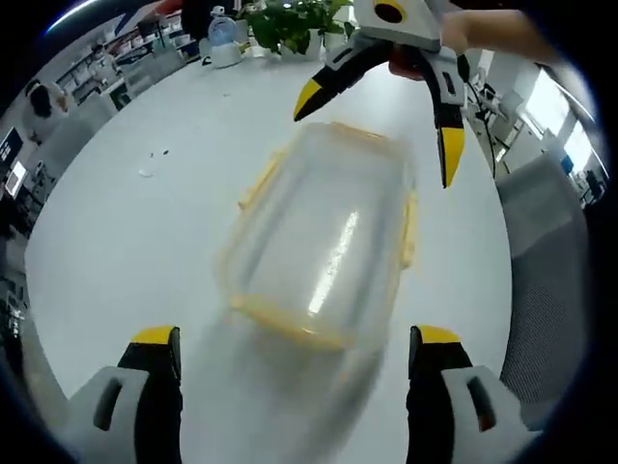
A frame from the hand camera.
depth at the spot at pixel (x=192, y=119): 31.9 cm.
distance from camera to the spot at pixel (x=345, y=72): 15.4 cm.
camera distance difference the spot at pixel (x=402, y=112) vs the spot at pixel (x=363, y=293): 16.1 cm.
